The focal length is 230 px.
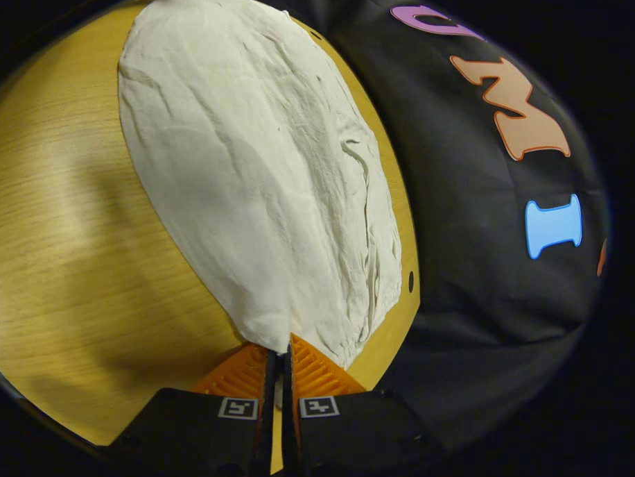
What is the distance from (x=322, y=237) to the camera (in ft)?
0.549

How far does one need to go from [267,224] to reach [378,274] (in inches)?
7.22

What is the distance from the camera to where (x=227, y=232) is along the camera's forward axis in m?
0.103

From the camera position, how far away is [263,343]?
10.9cm

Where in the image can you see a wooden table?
[60,250]

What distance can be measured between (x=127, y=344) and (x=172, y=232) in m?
0.064

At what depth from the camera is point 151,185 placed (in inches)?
3.03

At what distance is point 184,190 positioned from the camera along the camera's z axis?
87 millimetres

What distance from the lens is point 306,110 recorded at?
6.33 inches

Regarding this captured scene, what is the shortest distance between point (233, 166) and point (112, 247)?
75 millimetres

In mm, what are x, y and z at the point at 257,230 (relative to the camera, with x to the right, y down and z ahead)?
(-32, -5, 116)

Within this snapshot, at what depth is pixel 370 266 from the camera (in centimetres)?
24.8

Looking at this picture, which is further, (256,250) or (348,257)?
(348,257)

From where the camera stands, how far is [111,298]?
57 mm

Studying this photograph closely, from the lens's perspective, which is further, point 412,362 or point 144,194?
point 412,362

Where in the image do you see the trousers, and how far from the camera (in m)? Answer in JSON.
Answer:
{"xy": [262, 174], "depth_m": 0.119}

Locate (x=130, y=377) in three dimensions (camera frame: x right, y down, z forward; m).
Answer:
(-0.079, 0.072, 0.052)

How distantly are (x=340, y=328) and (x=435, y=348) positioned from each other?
0.711 metres

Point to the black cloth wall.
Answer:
(490, 285)

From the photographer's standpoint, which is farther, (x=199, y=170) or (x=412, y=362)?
(x=412, y=362)
